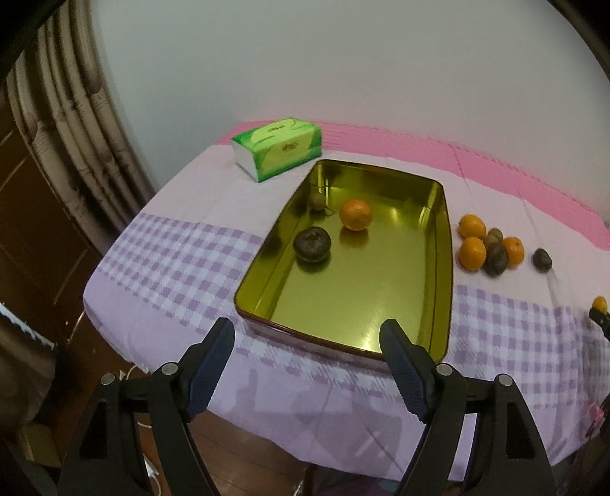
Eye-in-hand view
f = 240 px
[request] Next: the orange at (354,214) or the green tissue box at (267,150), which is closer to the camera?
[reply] the orange
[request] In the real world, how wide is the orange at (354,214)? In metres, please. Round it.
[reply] 0.04 metres
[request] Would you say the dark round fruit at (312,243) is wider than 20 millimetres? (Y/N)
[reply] Y
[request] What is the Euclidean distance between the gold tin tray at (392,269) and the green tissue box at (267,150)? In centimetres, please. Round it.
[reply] 25 centimetres
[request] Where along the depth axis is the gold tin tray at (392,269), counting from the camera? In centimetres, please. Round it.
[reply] 24 centimetres
